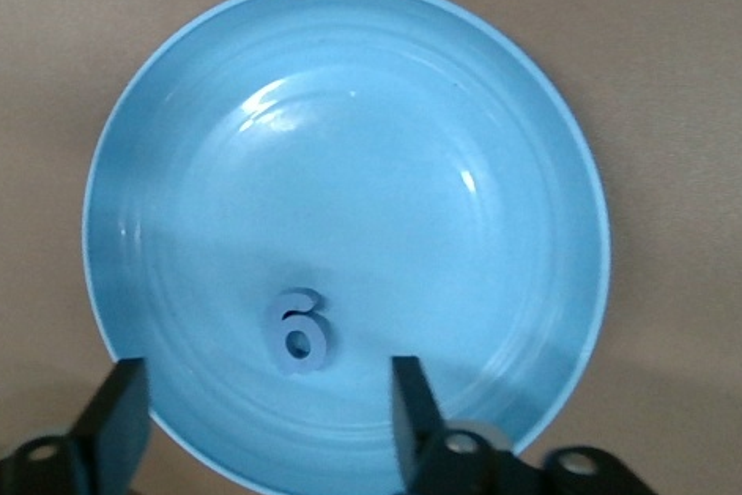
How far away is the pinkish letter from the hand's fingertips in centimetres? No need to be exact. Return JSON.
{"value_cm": null}
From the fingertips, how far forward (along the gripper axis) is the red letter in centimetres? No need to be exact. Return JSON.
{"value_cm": null}
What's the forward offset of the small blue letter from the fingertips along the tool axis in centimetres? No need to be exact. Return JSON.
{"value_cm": 9}
